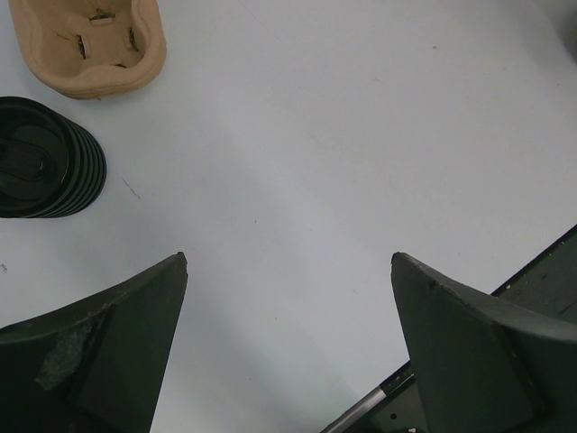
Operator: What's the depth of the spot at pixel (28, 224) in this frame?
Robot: Somewhere near 33.1 cm.
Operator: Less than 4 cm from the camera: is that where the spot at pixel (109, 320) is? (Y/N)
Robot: N.
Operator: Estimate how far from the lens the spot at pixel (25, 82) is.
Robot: It's 32.5 cm away.
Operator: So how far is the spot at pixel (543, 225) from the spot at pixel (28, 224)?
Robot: 52.8 cm
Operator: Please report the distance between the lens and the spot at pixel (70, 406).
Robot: 7.2 cm or so.
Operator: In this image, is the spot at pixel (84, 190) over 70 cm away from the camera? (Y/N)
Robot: N.
